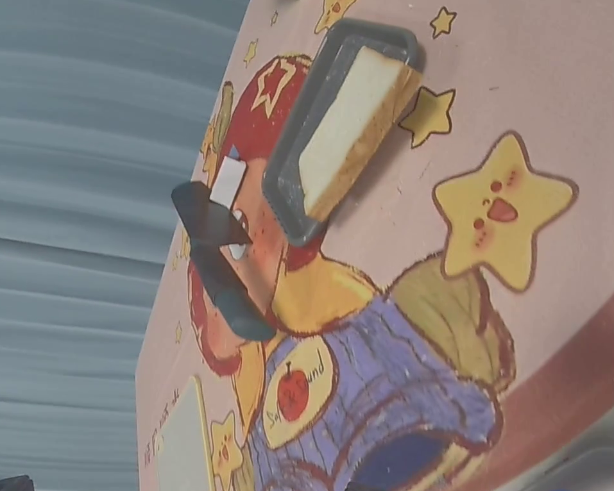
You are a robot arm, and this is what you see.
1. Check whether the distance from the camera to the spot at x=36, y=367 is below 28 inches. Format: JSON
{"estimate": false}
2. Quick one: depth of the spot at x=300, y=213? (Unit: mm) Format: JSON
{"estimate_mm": 260}
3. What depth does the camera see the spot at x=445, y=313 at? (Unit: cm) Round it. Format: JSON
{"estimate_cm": 15}
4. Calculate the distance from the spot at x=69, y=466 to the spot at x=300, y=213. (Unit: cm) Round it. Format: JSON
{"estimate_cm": 312}
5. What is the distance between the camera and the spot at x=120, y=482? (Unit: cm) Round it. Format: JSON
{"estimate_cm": 231}
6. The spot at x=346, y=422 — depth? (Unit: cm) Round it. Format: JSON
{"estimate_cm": 18}
